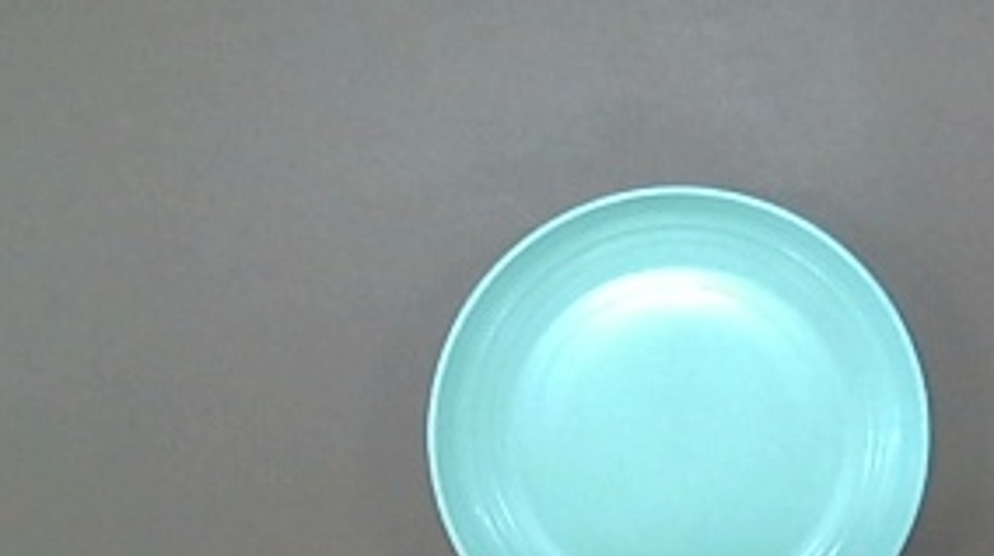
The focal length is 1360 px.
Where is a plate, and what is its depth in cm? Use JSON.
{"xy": [680, 386], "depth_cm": 55.0}
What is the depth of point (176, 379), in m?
0.556
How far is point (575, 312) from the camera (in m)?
0.546
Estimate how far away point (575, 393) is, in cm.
55.0
